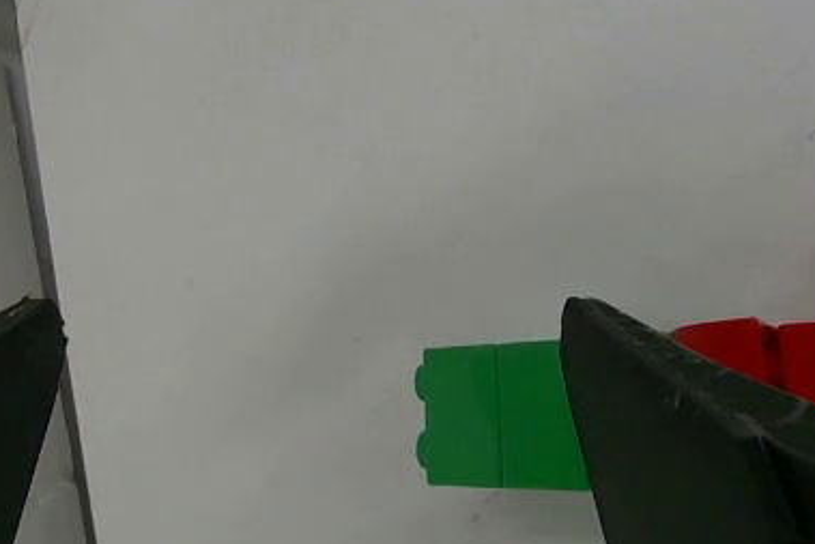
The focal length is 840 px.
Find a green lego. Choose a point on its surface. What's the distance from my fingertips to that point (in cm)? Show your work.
Where the fingertips would meet: at (304, 317), depth ≈ 14.9 cm
Green lego: at (499, 428), depth ≈ 18.6 cm
Forward = object depth - fingertip depth = 18.6 - 14.9 = 3.7 cm
Right of the fingertips ≈ 4.2 cm
Down from the fingertips ≈ 2.9 cm
Total distance = √(forward² + right² + down²) = √(3.7² + 4.2² + 2.9²) = 6.3 cm
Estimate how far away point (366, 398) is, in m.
0.282
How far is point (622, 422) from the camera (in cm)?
11.8
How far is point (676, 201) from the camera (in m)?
0.221
